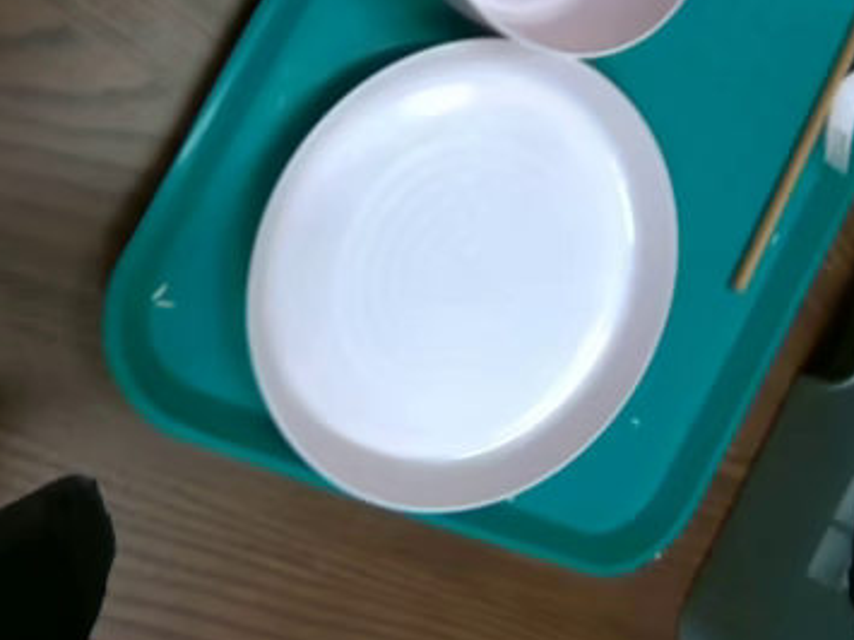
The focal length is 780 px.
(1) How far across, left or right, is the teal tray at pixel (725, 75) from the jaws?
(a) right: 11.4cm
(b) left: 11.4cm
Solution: a
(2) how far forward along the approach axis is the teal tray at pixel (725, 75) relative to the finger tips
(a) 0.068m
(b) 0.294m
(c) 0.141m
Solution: b
